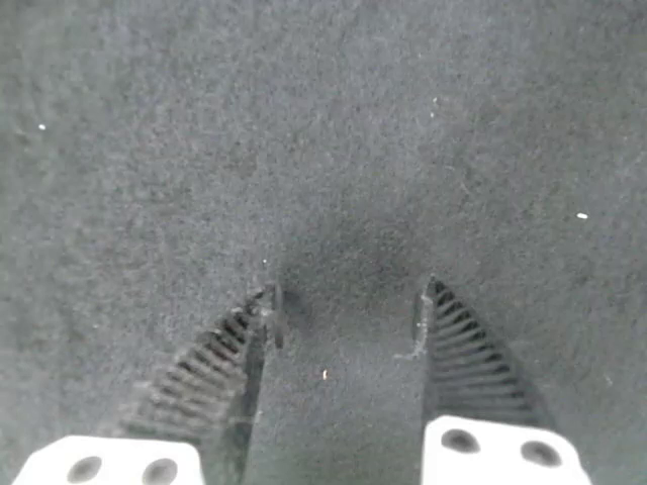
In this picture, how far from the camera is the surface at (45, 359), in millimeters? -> 124 millimeters, roughly.
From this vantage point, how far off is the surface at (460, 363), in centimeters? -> Estimated at 10 centimeters.
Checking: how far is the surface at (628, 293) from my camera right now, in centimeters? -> Roughly 13 centimeters.
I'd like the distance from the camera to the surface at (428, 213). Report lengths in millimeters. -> The surface at (428, 213) sits about 122 millimeters away.
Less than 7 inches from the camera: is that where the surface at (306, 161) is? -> yes
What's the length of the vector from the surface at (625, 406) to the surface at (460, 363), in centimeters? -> Approximately 9 centimeters.
